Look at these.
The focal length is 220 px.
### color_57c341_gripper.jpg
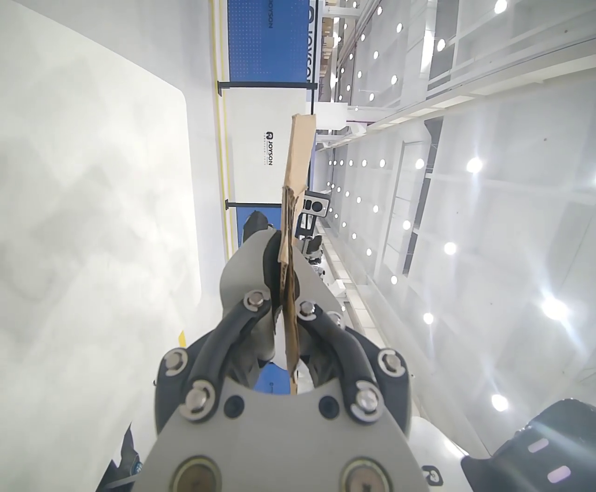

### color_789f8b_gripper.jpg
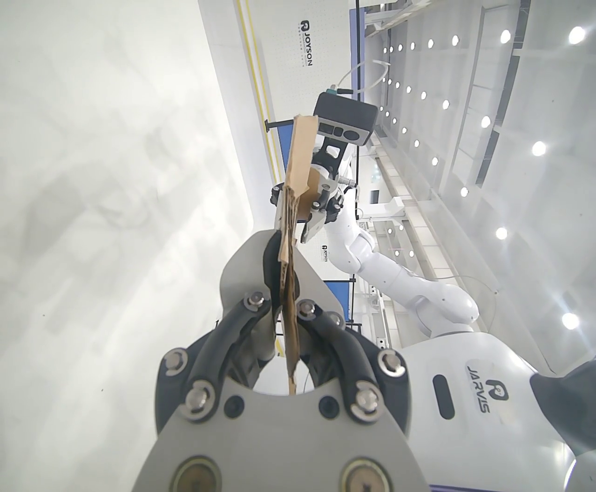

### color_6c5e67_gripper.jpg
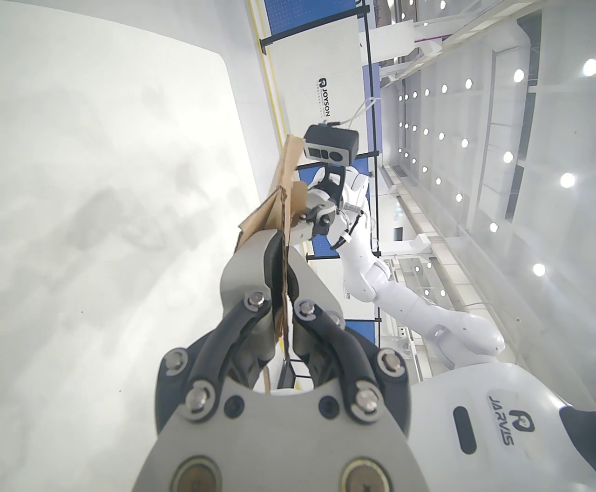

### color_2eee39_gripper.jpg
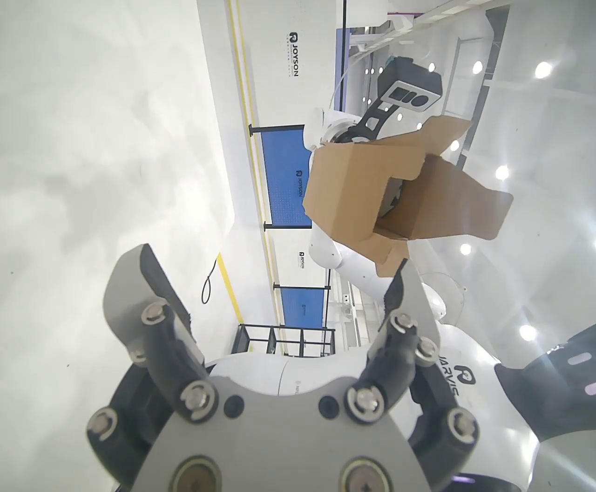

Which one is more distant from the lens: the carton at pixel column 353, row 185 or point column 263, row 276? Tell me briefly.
I think point column 263, row 276.

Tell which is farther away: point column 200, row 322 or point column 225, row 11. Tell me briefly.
The more distant is point column 225, row 11.

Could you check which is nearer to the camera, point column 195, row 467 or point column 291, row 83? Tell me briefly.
It's point column 195, row 467.

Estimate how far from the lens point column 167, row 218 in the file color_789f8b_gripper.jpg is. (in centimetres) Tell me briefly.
Its depth is about 36 cm.

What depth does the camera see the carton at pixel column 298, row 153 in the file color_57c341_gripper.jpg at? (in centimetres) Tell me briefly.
Close to 12 cm.

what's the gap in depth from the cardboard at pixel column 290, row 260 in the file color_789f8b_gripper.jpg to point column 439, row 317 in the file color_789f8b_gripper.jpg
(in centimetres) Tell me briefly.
That's about 41 cm.

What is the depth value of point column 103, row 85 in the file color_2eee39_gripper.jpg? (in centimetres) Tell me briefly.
I'd estimate 25 cm.

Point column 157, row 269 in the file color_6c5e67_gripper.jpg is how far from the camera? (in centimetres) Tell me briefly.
It's 33 cm away.

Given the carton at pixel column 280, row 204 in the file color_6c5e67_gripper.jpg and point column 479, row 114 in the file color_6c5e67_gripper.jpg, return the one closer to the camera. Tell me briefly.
The carton at pixel column 280, row 204 in the file color_6c5e67_gripper.jpg is in front.

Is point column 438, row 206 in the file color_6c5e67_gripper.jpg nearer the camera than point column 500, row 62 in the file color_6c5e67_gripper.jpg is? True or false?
false

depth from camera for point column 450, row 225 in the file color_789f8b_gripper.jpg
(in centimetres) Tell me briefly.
Estimated at 501 cm.

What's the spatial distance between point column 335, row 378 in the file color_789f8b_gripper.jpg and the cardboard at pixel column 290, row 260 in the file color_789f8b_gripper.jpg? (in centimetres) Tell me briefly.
About 6 cm apart.

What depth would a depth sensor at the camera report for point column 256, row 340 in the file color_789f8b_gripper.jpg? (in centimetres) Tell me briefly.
It's roughly 9 cm from the lens.

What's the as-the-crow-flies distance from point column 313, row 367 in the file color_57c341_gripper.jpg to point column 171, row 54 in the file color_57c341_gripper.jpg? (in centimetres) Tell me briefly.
About 223 cm.

